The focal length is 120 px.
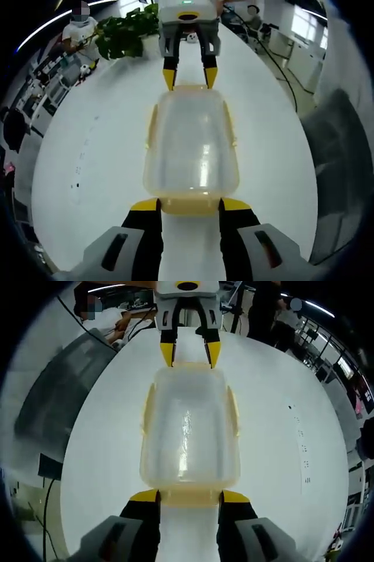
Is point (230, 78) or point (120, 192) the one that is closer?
point (120, 192)

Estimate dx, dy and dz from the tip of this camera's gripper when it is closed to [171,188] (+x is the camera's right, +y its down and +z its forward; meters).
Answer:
(-0.028, 0.028, 0.069)

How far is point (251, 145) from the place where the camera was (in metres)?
0.226

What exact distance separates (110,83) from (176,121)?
37.9cm

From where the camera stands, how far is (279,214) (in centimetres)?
15.6

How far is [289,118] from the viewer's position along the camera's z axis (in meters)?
0.251

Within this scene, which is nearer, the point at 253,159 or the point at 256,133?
the point at 253,159

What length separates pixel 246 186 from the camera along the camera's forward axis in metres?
0.191

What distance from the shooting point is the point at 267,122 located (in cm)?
25.0

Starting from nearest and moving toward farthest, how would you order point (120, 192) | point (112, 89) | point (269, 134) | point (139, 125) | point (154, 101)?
point (120, 192) < point (269, 134) < point (139, 125) < point (154, 101) < point (112, 89)

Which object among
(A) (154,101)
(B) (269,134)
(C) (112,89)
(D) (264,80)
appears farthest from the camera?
(C) (112,89)

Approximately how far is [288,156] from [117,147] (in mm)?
381

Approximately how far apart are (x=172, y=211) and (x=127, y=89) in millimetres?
384

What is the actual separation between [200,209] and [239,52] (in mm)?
623

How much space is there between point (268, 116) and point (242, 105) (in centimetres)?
7.1

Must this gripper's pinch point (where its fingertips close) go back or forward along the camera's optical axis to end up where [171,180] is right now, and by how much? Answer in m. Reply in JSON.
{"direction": "forward", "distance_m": 0.075}

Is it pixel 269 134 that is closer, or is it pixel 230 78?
pixel 269 134

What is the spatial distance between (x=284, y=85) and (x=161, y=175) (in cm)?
232.9

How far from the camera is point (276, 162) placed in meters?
0.204

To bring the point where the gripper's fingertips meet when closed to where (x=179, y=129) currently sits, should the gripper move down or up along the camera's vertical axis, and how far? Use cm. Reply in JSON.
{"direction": "up", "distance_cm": 7.3}

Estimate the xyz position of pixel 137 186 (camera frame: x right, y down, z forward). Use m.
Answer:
(-0.097, 0.085, 0.203)

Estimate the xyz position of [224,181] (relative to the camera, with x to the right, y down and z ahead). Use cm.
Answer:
(5.6, 6.7, 19.4)

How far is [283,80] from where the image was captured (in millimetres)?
1570

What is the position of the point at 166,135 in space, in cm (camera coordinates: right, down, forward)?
(-4.7, -1.2, 24.1)

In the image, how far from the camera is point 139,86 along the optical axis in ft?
1.136

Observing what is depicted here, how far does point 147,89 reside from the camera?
0.333 meters

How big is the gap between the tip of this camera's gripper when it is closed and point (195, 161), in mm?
92
